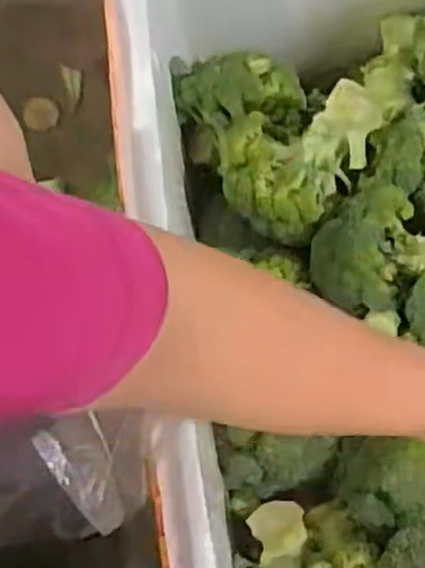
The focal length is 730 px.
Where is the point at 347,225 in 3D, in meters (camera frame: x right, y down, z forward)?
(0.105, -0.044, 0.572)

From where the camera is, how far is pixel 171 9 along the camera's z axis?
655 millimetres

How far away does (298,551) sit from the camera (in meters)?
0.49

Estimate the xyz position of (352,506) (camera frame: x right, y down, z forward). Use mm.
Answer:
(102, 162, 514)

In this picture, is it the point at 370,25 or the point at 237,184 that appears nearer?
the point at 237,184

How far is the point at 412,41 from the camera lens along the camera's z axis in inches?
26.05

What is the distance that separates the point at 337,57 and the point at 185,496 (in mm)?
452

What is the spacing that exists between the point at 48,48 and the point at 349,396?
0.74 meters

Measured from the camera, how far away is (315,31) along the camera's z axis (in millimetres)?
680

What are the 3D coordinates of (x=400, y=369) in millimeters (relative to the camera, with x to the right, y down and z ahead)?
(96, 43, 365)

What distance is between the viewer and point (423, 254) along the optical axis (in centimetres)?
57.3

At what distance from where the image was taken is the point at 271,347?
0.34 metres

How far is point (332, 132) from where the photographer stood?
1.956 ft

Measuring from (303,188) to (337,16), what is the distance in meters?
0.17

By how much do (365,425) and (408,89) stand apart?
1.230 ft

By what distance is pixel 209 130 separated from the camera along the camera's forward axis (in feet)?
2.28

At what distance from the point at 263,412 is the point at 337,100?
32.0cm

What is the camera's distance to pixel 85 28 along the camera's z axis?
3.124 ft

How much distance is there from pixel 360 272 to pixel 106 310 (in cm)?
32.3
